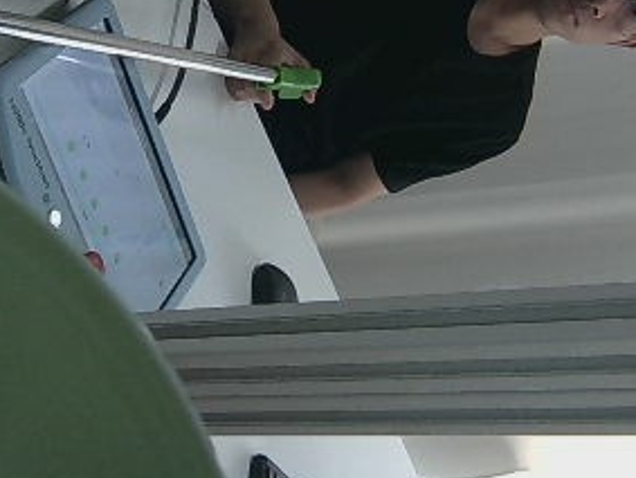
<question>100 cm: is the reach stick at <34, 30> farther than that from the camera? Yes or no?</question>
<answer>No</answer>
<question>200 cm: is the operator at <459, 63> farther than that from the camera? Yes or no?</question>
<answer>No</answer>
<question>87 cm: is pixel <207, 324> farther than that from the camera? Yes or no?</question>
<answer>No</answer>
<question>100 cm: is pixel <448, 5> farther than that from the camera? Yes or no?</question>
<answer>Yes</answer>
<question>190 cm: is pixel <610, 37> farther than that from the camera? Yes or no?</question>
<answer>No</answer>
